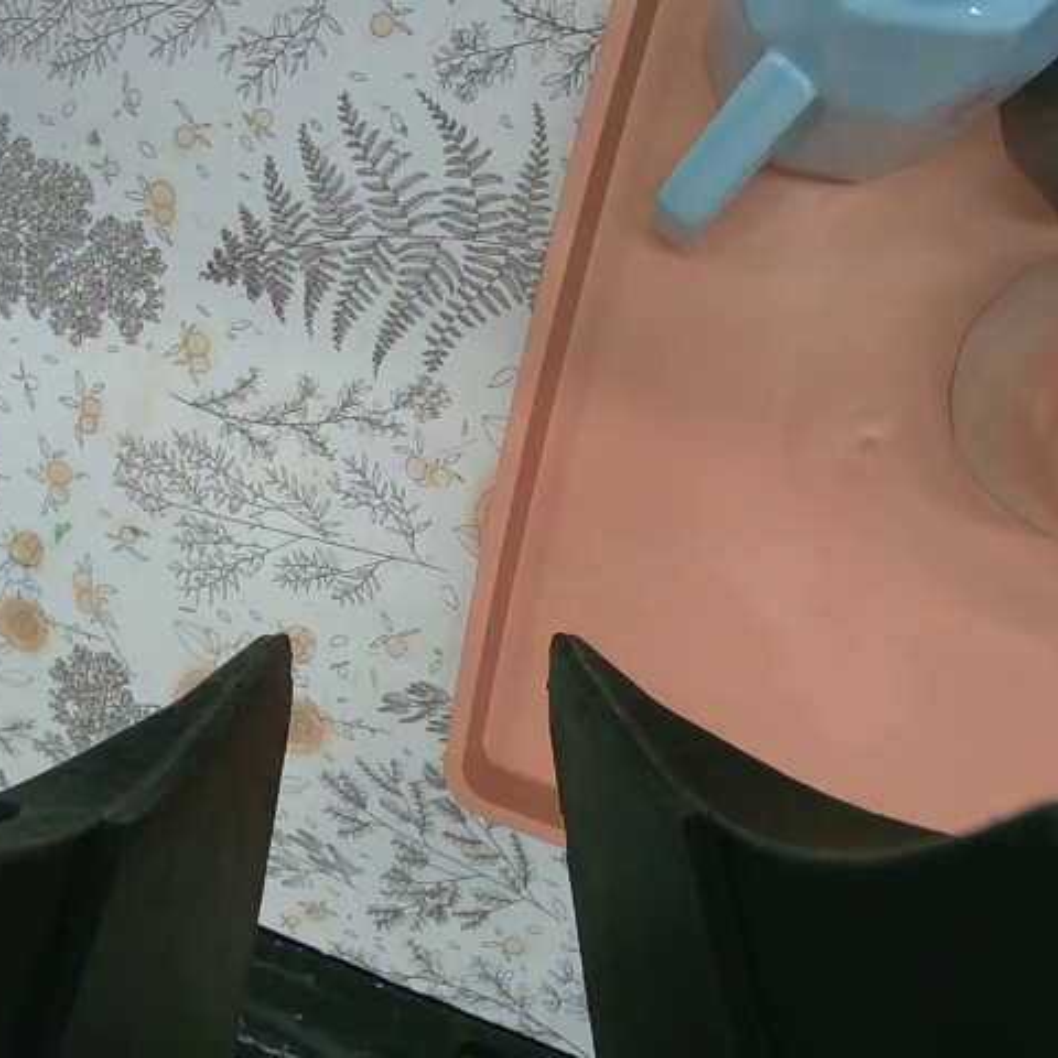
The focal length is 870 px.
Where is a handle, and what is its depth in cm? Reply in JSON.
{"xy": [774, 93], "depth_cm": 19.3}
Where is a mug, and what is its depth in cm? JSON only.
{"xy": [849, 89], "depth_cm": 18.2}
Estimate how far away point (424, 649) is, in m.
0.36
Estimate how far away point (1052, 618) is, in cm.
27.8
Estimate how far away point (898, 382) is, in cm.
27.5
